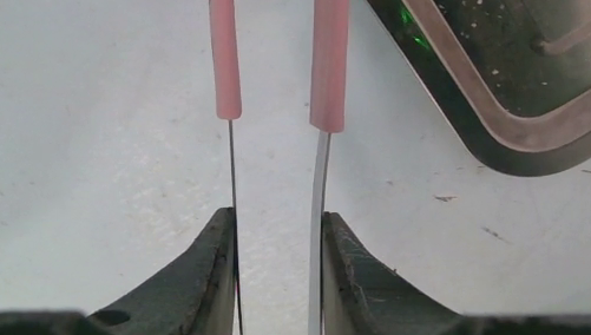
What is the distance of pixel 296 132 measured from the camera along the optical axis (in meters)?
0.205

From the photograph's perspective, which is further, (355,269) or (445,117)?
(445,117)

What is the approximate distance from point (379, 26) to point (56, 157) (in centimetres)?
14.0

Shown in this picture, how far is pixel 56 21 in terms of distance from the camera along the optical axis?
0.600 feet

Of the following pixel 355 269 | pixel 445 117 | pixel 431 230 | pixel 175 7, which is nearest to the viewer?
pixel 355 269

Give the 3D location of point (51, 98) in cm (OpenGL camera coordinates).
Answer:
(-9.5, 2.7, -19.6)

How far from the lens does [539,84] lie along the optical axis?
0.198m

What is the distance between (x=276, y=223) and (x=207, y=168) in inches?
1.57

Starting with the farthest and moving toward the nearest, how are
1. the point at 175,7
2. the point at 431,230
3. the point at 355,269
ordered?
the point at 431,230 → the point at 175,7 → the point at 355,269

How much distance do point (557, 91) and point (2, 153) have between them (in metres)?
0.225

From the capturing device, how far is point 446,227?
228 millimetres

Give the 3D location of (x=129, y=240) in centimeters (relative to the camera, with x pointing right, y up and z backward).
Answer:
(-7.5, -3.2, -22.6)

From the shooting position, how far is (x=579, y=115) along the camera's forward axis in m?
0.203

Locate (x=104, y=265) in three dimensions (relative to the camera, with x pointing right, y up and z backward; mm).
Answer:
(-88, -45, -233)

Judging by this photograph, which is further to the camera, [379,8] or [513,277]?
[513,277]

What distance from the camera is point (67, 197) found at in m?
0.216

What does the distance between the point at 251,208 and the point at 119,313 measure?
0.145 meters

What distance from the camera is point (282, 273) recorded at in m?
0.238

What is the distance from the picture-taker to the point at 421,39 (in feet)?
0.618

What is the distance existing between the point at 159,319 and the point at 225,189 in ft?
0.469

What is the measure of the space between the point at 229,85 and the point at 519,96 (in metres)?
0.114

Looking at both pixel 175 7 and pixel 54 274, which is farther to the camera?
pixel 54 274

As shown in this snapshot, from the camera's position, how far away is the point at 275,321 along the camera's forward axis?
251 mm
